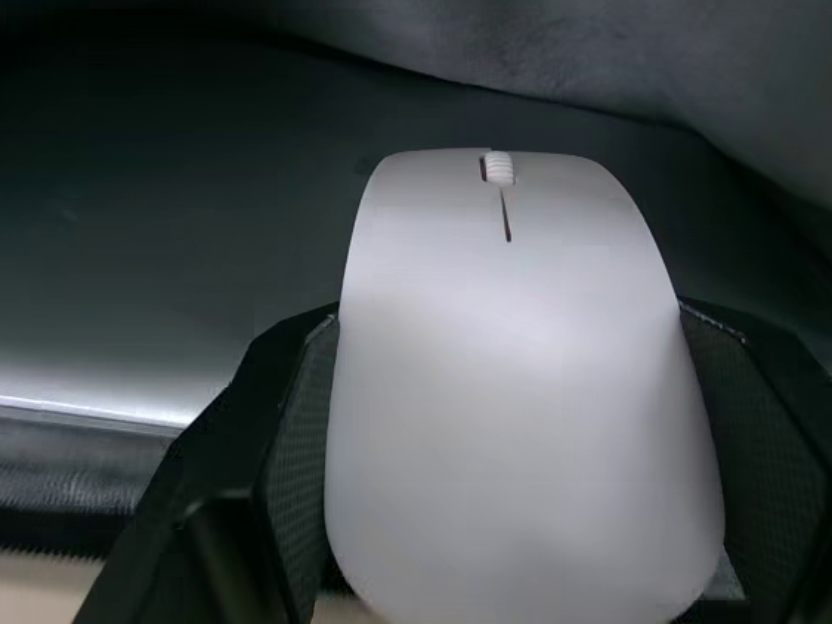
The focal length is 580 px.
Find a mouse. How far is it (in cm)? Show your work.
Location: (520, 457)
Endpoints: (333, 385), (698, 385)
Size in pixels = 698 - 333 = 365 px
Physical size: about 5.3 cm
Depth = focal length * physical size / size in pixels = 580 * 5.3 / 365 = 8.4 cm
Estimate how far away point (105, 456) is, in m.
0.115
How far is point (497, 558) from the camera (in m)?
0.073
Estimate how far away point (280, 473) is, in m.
0.063
